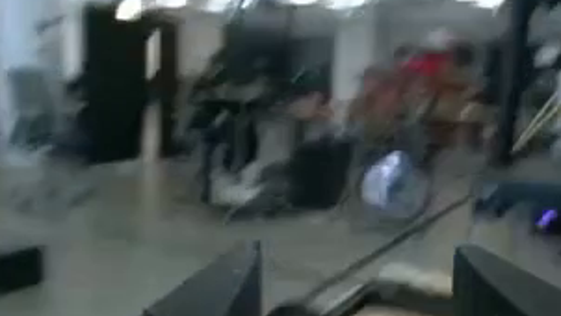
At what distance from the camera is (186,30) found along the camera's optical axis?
4509 mm

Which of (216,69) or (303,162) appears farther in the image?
(216,69)

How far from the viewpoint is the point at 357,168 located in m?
4.349

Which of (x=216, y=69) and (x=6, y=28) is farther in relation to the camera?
(x=216, y=69)

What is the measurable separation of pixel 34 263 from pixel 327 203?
190.1cm

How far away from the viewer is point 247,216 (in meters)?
4.031

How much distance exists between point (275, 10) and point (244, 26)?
0.264m

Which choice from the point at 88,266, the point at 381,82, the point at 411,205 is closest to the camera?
the point at 88,266

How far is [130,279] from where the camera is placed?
310.2cm

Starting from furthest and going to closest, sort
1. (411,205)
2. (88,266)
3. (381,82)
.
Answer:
(381,82) > (411,205) > (88,266)

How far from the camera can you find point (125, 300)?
2.840 metres

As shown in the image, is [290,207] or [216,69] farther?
[216,69]

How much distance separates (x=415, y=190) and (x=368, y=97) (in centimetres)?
74.8

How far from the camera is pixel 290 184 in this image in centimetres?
417.0

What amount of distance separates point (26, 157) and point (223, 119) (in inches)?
55.40

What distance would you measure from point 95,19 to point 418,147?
229.7cm

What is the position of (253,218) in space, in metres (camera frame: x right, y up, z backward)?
(-0.172, -0.397, -3.968)

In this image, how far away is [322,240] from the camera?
11.172 ft

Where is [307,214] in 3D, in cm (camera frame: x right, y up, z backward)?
(18.1, -37.1, -393.9)

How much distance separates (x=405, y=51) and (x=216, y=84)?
1417 millimetres

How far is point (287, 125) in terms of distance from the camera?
4.490 metres

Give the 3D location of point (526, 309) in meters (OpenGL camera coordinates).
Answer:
(0.032, -0.020, -0.077)

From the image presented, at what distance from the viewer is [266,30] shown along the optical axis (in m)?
4.465
